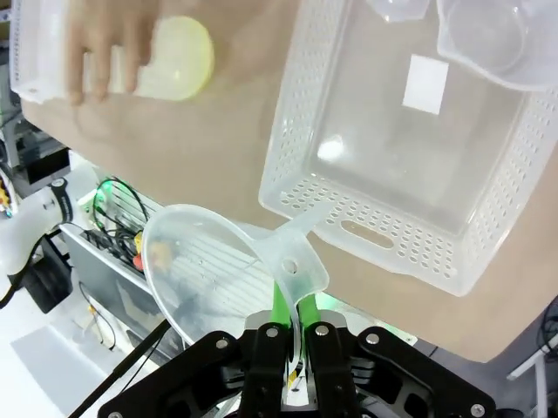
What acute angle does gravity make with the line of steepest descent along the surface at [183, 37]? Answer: 89°
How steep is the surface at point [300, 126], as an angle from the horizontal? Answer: 85°
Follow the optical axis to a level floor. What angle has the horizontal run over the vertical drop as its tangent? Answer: 37°
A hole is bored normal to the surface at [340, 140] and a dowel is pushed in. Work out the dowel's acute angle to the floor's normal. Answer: 1°
